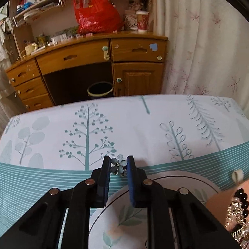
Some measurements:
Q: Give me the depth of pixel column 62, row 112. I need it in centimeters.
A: 20.4 cm
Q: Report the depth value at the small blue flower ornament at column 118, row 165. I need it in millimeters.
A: 135 mm
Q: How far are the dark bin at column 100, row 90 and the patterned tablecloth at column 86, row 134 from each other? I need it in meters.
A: 0.926 m
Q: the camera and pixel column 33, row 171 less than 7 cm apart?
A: no
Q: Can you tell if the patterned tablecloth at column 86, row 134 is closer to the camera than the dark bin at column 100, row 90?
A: yes
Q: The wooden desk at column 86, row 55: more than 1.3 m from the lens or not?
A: no
